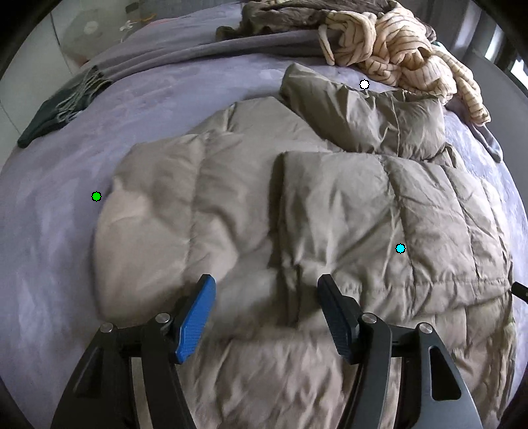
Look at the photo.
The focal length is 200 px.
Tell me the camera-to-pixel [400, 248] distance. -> Approximately 0.129 m.
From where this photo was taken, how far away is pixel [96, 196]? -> The camera is 0.176 m from pixel [96, 196].
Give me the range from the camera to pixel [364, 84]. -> About 0.309 m.
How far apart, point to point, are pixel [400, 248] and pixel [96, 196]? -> Approximately 0.314 m.
